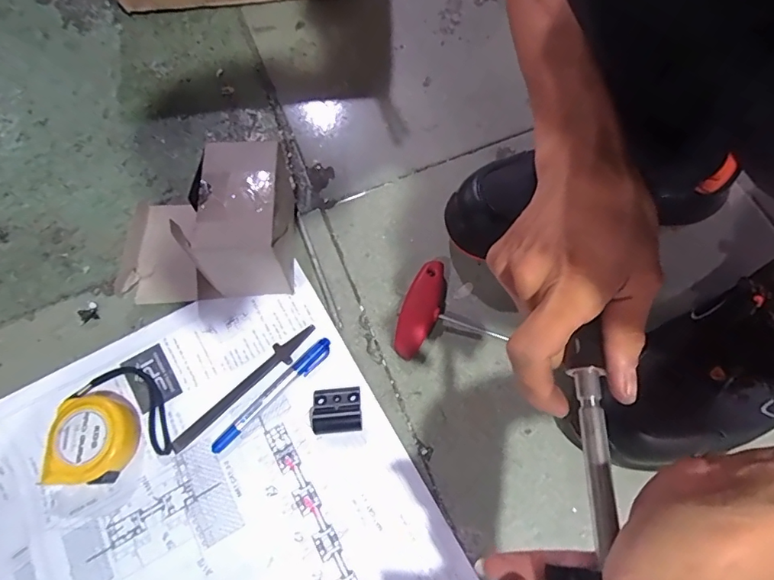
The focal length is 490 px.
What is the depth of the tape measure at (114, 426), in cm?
41.1
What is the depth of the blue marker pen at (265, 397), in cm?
42.4
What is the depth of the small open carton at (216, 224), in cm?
45.2
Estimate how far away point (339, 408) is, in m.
0.411
